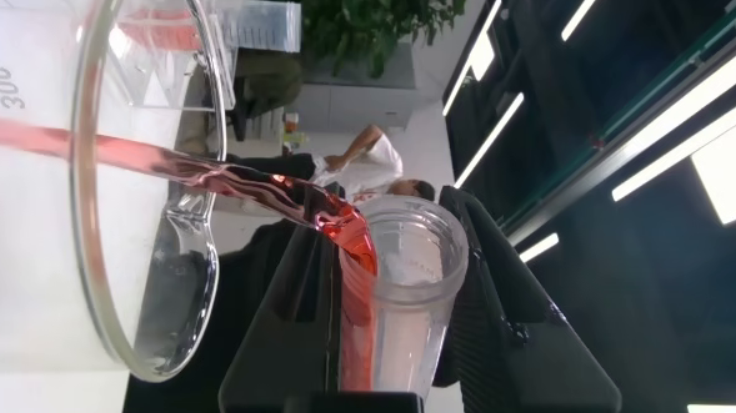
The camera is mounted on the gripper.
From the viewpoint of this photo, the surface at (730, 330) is 2811 mm away.
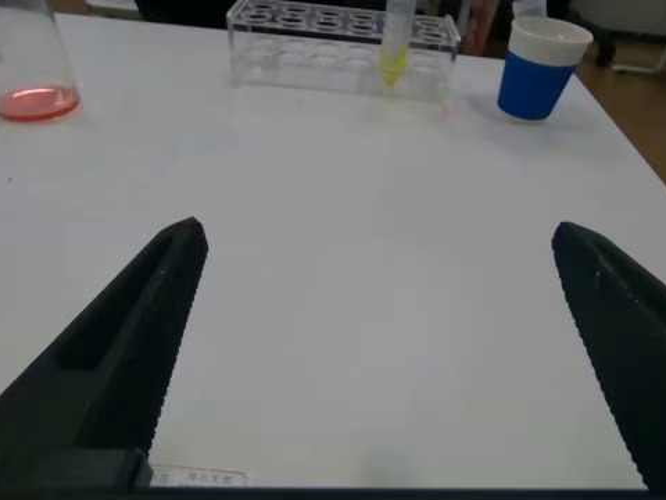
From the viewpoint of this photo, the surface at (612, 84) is 2470 mm away.
